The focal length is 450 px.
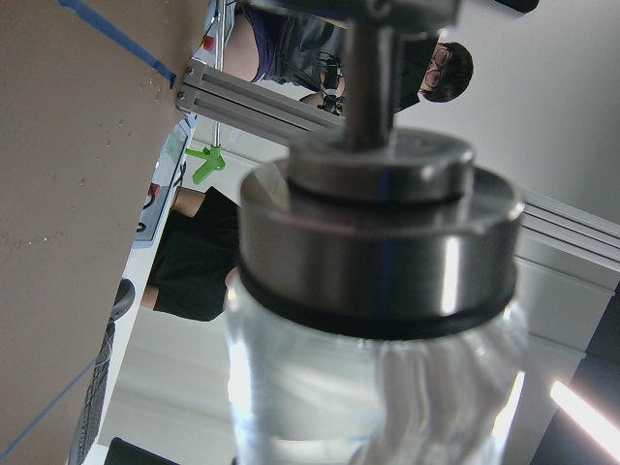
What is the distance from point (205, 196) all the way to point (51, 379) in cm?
116.6

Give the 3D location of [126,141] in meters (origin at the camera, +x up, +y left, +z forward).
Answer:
(0.093, 0.192, 0.465)

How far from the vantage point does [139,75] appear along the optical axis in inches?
17.23

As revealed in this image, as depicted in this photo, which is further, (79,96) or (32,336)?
(32,336)

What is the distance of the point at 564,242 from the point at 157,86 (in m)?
0.597

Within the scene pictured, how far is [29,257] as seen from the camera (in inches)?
13.56

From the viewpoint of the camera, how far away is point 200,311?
5.418ft

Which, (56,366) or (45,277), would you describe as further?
(56,366)

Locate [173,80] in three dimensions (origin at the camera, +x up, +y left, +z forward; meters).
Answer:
(0.180, 0.164, 0.535)

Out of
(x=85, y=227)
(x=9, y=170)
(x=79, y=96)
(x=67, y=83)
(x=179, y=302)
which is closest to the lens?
(x=9, y=170)

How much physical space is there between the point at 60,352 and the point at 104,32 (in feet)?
1.117

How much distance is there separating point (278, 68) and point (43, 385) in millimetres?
1351

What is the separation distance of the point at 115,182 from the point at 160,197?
0.574 meters

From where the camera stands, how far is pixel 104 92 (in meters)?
0.372

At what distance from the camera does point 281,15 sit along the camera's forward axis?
1475 millimetres

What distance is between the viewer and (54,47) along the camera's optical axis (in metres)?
0.281

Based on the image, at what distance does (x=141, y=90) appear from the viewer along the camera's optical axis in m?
0.455

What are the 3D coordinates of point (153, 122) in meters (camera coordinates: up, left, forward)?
(0.128, 0.186, 0.527)

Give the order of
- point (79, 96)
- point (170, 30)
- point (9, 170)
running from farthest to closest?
point (170, 30) > point (79, 96) > point (9, 170)

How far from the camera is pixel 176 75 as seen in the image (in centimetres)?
53.9

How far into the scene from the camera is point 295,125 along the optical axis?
0.584m

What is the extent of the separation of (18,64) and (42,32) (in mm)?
26

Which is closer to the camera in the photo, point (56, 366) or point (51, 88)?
point (51, 88)
